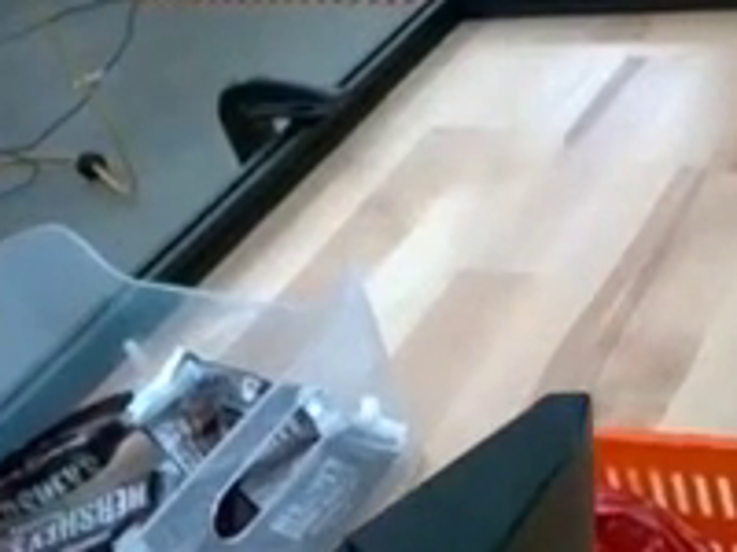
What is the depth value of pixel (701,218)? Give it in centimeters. about 49.8 centimeters
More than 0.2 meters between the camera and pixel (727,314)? yes
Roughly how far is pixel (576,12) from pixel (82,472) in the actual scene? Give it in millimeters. about 380 millimeters
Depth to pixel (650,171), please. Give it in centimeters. about 54.2 centimeters
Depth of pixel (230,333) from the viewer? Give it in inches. about 19.7 inches
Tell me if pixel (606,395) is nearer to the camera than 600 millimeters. yes
